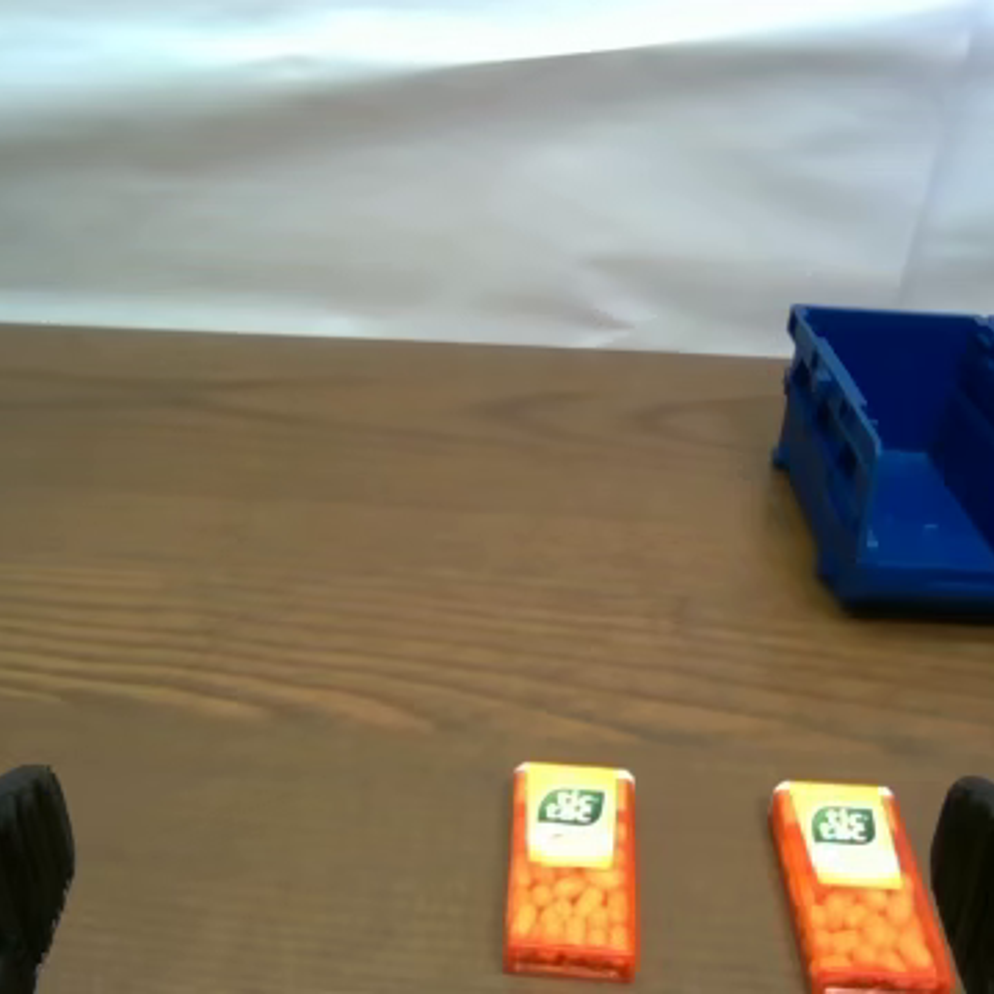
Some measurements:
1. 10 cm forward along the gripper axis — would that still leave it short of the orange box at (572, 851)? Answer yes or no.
Yes
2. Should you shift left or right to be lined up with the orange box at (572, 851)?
Right
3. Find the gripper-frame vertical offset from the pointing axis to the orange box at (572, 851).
14.0 cm down
